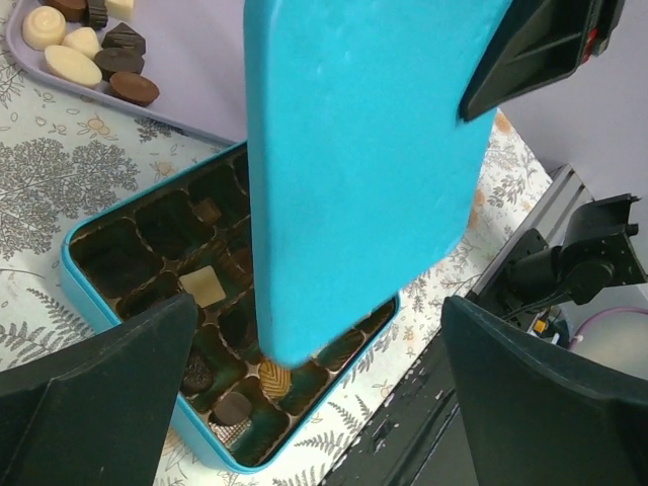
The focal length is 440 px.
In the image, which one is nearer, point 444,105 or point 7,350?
point 444,105

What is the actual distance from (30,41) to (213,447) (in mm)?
322

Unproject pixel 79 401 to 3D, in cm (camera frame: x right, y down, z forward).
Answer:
(-4.5, 2.9, 7.9)

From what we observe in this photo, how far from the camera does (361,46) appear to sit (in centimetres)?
16.4

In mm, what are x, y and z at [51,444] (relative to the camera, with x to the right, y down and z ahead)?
(-45, 33, 71)

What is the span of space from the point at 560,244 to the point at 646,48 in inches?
11.39

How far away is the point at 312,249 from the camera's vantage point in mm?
190

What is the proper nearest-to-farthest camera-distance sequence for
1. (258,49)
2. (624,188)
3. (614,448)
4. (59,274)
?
(614,448) → (258,49) → (59,274) → (624,188)

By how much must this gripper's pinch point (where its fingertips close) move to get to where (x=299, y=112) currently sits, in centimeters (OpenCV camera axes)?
(-0.7, -6.6, 0.5)

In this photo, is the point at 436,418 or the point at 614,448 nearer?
the point at 614,448

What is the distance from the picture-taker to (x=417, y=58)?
0.192 metres

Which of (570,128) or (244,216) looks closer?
(244,216)

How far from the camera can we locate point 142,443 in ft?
0.348

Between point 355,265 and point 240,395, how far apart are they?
14.6 centimetres

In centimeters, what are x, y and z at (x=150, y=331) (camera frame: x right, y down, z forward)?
(-4.4, 2.3, 11.1)

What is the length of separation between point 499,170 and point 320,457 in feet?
1.503

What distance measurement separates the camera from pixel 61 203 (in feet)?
1.002

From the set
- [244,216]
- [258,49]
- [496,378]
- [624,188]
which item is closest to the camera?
[496,378]

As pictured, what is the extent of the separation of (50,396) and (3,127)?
314mm

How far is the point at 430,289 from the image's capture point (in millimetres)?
456

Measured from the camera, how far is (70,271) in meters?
0.245

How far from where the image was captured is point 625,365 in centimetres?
57.1

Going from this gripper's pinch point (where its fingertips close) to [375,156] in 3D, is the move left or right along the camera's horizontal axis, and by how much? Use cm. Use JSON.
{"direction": "right", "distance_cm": 2.5}

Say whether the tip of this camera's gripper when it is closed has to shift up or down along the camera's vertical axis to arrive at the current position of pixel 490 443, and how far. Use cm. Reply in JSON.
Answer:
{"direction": "down", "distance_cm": 2.9}

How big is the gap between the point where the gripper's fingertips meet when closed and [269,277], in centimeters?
3.8

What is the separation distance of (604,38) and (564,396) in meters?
0.255

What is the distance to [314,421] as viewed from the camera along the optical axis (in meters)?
0.339
